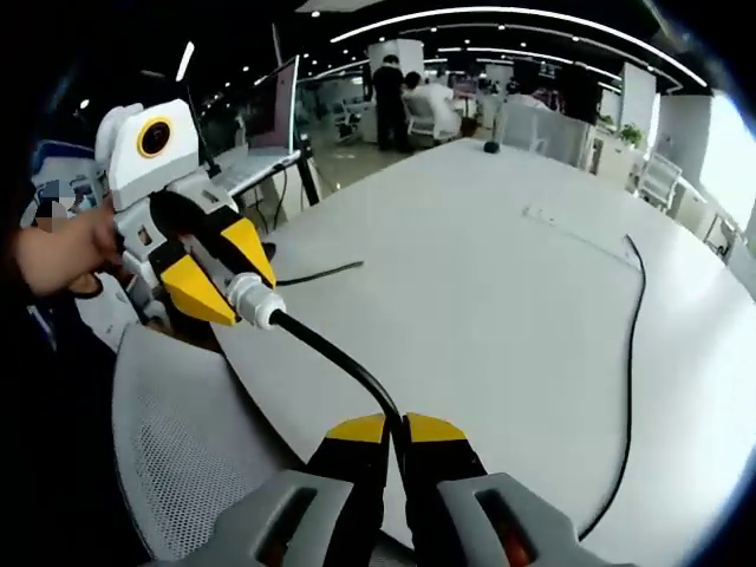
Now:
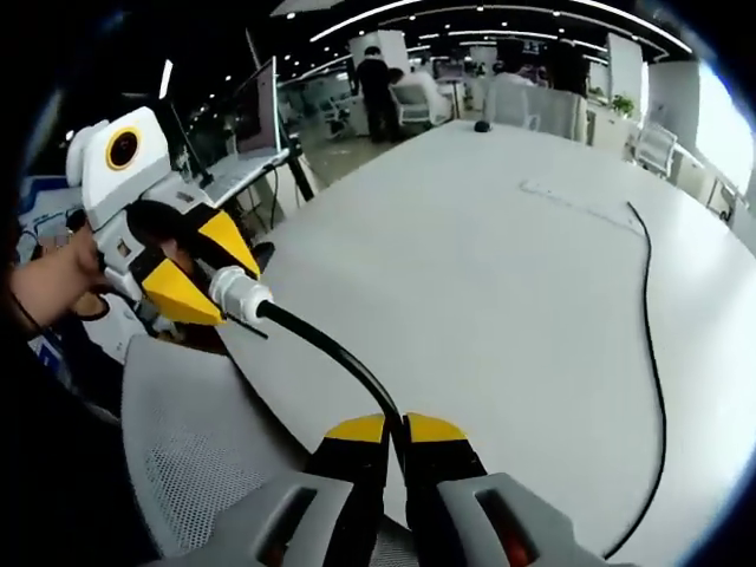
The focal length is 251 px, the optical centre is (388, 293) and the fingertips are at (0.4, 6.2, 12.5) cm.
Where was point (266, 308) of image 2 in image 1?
[278, 316]
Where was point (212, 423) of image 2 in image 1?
[202, 420]
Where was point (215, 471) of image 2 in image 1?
[204, 469]
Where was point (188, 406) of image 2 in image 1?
[180, 403]
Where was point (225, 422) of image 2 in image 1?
[214, 419]
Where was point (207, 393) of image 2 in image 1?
[199, 390]
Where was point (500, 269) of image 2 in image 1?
[497, 293]
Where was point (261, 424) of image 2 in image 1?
[250, 424]
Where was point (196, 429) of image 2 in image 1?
[187, 426]
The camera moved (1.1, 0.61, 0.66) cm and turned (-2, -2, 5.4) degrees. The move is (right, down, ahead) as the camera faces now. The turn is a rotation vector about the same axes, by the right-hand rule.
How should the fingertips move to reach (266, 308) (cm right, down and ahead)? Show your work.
In image 1: (278, 316)
Lens distortion: too large to triangulate
Estimated depth: about 9.5 cm
Right of the camera: about -5.0 cm
Down from the camera: about 0.6 cm
Offset = (right, down, depth) - fingertips = (-5.0, 0.6, 9.5) - (0.4, 6.2, 12.5) = (-5.4, -5.6, -3.0) cm
Between the fingers? no
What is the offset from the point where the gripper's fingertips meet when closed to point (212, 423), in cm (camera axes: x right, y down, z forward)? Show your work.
In image 1: (202, 420)
Lens distortion: large, but it mostly cancels out here
Without the rotation = (202, 420) rotated by (2, 2, -5.4) degrees = (230, 422)
Shift in x = 230 - 212 = 18 px
Pixels from centre = 230 - 388 = -158 px
Depth = (focal length * move right - pixels from centre * move ahead) / shift = (251 * 1.1 - (-158) * 0.66) / 18 = (276.1 - (-104.28)) / 18 = 380.38 / 18 = 21.1 cm
Right of the camera: about -20.8 cm
Down from the camera: about 15.3 cm
Offset = (right, down, depth) - fingertips = (-20.8, 15.3, 21.1) - (0.4, 6.2, 12.5) = (-21.2, 9.1, 8.6) cm
Between the fingers? no
